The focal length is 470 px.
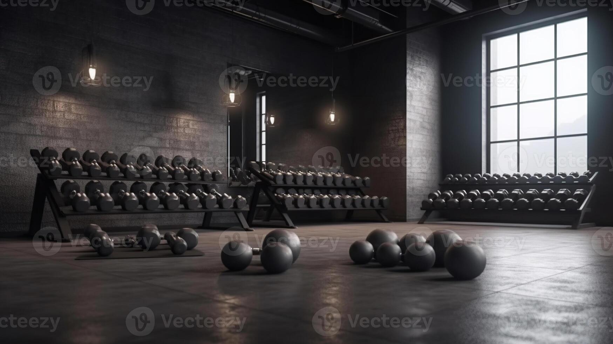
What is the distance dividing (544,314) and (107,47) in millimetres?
6950

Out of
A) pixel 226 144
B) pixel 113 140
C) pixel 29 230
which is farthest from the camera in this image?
pixel 226 144

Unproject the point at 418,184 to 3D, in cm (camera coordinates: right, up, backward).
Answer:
(238, -27, -995)

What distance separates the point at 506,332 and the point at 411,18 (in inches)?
358

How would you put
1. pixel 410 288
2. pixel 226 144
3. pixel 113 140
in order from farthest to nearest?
1. pixel 226 144
2. pixel 113 140
3. pixel 410 288

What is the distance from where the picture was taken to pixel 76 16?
6.71m

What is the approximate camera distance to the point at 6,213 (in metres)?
5.95

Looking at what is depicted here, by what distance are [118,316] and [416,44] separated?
9.35m

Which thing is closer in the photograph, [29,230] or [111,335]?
[111,335]

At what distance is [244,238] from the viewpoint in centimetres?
546

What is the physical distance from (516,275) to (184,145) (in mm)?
6156

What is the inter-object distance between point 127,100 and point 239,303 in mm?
5972

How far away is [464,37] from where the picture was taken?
34.1 ft

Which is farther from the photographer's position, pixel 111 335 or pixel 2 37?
pixel 2 37

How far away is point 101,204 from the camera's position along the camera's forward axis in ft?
17.4

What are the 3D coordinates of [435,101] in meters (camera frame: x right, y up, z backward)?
(2.90, 1.58, -10.52)

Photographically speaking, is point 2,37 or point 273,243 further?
point 2,37

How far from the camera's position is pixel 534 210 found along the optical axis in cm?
809

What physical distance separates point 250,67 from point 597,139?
255 inches

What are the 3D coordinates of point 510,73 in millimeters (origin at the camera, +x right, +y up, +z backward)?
(4319, 2086, -9875)

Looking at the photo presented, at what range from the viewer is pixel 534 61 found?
374 inches

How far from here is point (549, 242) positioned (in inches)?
200

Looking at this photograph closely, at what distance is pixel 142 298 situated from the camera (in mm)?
2145
